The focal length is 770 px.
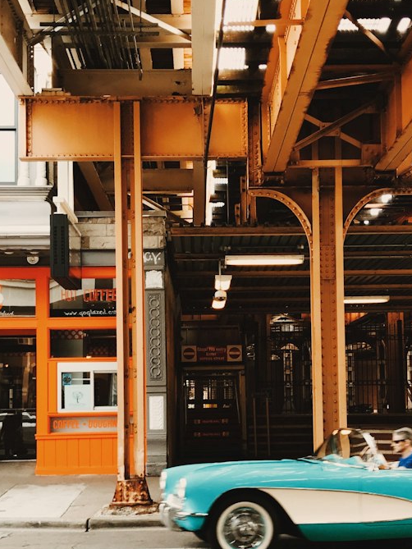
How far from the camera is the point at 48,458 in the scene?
1528 cm

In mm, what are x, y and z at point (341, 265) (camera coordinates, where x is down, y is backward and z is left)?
(-128, -11881, -2081)

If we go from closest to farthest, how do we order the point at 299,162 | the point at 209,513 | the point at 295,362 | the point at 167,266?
the point at 209,513 < the point at 299,162 < the point at 167,266 < the point at 295,362

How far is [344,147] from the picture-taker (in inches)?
488

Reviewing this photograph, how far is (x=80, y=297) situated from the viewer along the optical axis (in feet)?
51.9

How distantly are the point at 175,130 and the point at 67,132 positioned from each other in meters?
1.65

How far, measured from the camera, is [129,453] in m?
11.3

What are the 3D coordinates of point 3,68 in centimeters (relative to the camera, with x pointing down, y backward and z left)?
(-282, -1113, 279)

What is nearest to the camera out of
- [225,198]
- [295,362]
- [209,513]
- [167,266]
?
[209,513]

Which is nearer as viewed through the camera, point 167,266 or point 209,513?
point 209,513

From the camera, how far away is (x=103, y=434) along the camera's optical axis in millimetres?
15487

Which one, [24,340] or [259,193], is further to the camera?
[24,340]

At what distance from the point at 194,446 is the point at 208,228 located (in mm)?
9100

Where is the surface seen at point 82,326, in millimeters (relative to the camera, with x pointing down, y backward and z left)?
(1059, -15680, 2499)

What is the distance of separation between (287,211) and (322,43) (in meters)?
9.36

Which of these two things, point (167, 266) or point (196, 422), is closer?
point (167, 266)

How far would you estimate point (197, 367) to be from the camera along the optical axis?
22379mm

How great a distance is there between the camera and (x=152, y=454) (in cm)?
1475

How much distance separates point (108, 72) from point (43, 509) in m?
6.83

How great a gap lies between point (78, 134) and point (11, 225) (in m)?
2.89

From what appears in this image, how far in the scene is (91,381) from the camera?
15.7m

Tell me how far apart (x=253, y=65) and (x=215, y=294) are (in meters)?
10.3

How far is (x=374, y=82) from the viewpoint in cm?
1115
